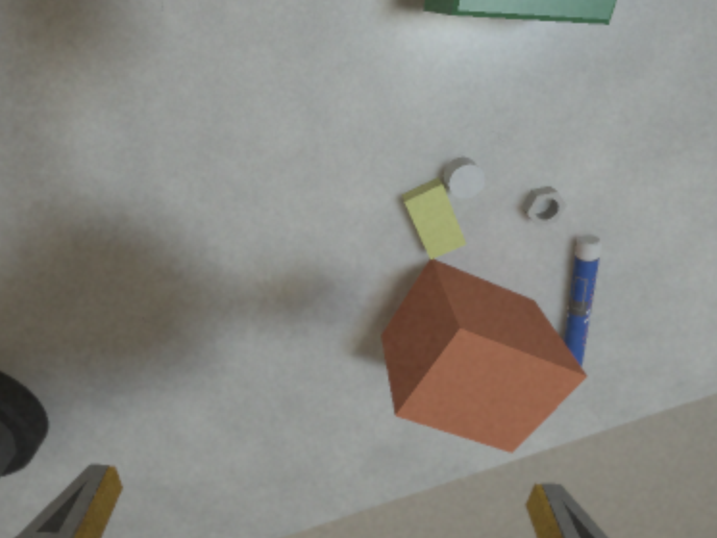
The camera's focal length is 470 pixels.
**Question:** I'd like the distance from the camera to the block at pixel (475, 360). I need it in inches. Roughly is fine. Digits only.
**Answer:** 8

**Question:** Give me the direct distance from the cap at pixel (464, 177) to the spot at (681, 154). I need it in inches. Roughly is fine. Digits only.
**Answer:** 4

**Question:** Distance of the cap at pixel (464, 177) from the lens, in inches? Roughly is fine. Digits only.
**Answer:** 9

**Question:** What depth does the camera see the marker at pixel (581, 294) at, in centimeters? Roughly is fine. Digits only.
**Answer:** 26

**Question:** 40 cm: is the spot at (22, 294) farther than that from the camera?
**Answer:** No.

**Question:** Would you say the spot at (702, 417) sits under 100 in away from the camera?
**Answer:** Yes.

